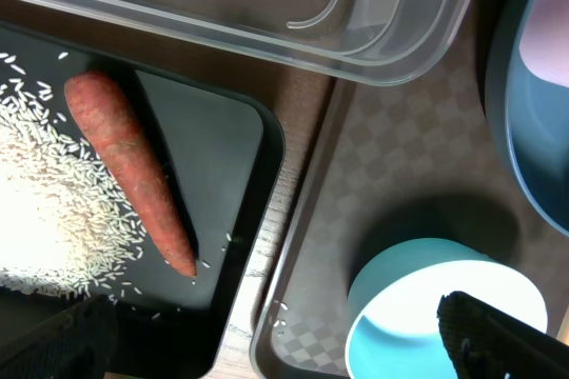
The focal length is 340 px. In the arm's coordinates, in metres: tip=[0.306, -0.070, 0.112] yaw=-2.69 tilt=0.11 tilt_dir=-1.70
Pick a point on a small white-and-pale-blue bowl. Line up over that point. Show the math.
Small white-and-pale-blue bowl: pixel (428, 267)
Going straight down, the gripper lands at: (262, 181)
Offset right in the image ≈ 0.085 m
Offset up in the image ≈ -0.037 m
Image right, in the arm's axes = (cos(yaw), sin(yaw)) = (cos(-2.69), sin(-2.69)) = (-0.900, -0.436)
Image up, in the arm's axes = (-sin(yaw), cos(yaw)) = (0.436, -0.900)
Move = offset right × image right + offset up × image up = 0.085 × (-0.900, -0.436) + (-0.037) × (0.436, -0.900) = (-0.093, -0.004) m
Target = tip + move = (0.306, -0.070) + (-0.093, -0.004) = (0.213, -0.074) m
Length of the move = √((-0.093)² + (-0.004)²) = 0.093 m
Lined up already (within 0.02 m)? 0.093 ≥ 0.02, so no
